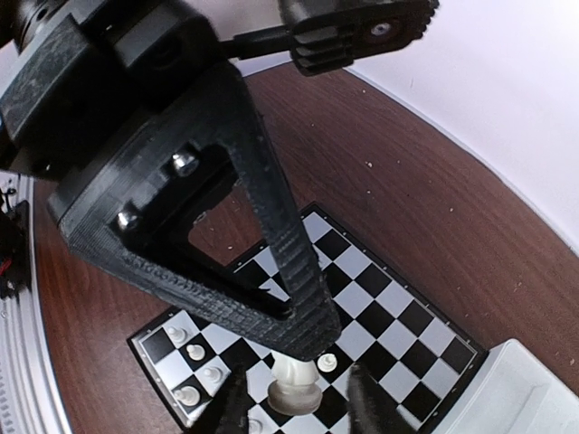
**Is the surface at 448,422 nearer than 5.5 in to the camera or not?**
no

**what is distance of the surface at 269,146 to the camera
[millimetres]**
73 mm

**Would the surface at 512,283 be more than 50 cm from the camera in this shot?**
no

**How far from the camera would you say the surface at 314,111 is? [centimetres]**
53.4 cm

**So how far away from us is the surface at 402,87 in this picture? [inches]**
22.1 in

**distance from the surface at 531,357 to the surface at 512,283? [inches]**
4.6 in

